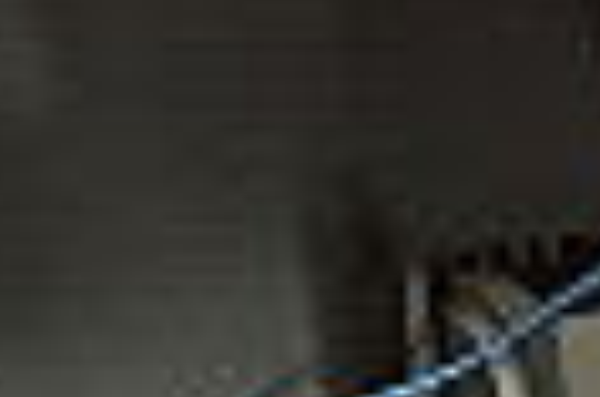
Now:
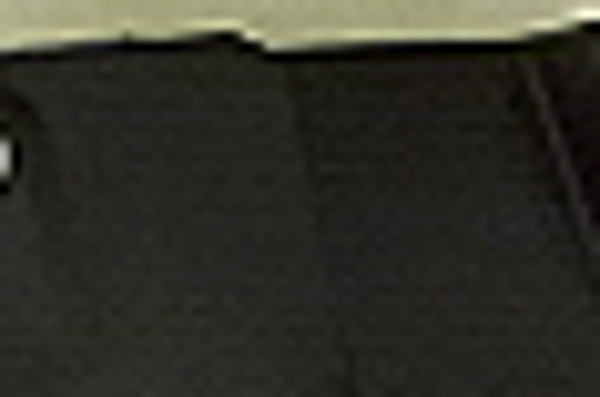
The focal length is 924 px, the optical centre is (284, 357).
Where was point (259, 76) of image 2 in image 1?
out of view
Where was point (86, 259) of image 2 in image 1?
[79, 15]
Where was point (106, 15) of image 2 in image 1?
out of view
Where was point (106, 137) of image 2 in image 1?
out of view
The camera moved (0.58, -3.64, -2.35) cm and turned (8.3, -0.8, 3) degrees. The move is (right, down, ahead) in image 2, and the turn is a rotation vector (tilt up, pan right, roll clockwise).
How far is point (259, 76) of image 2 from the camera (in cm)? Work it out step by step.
Match in image 1: out of view, so can't triangulate
Estimated depth ≈ 46.2 cm
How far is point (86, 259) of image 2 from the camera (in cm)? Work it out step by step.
Match in image 1: (79, 15)
Lens distortion: small
Corrected for the turn = (79, 15) rotated by (-8.3, 0.8, -3) degrees = (87, 171)
Shift in y = 171 - 259 = -88 px
Pixels from centre = 171 - 357 = -186 px
Depth = (focal length · move down - pixels from centre · move ahead) / shift = (924 · (-3.64) - (-186) · (-2.35)) / (-88) = (-3363.36 - 437.1) / (-88) = -3800.46 / (-88) = 43.2 cm
